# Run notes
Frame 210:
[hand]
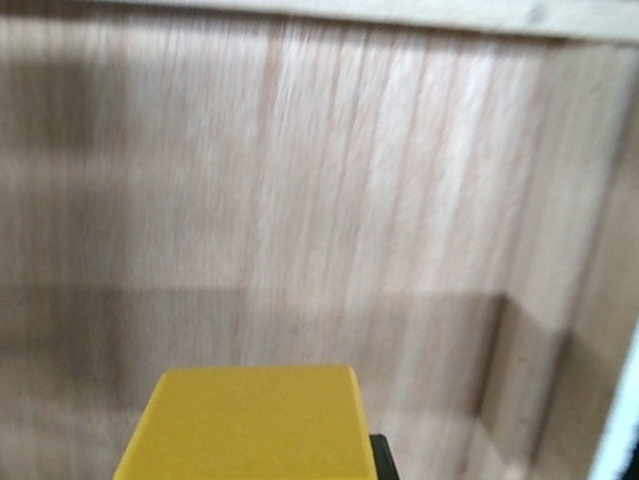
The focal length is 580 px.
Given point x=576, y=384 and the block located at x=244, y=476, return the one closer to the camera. the block located at x=244, y=476
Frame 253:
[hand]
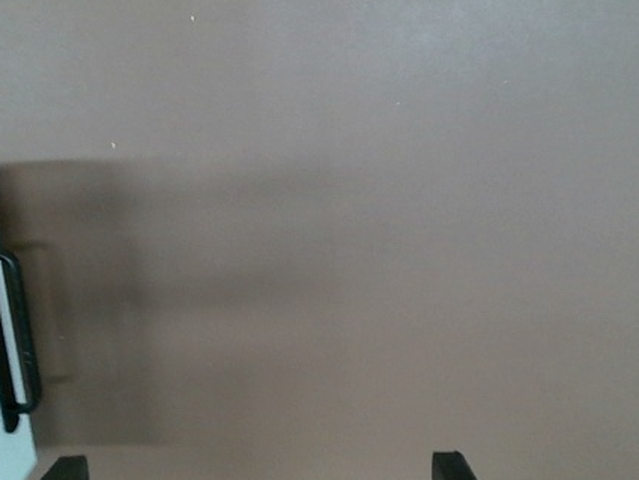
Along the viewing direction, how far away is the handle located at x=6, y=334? It's roughly 54.1 centimetres from the lens.
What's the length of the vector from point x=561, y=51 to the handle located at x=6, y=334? About 59.3 centimetres.
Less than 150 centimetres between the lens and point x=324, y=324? yep
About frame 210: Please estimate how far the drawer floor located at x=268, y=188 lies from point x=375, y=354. Roughly 7.7 centimetres.
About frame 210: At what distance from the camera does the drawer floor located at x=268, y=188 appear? Its depth is about 20.0 centimetres.
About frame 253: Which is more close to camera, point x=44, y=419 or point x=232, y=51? Point x=232, y=51 is closest.
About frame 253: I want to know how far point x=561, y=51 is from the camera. Roughly 56.0 centimetres from the viewpoint.
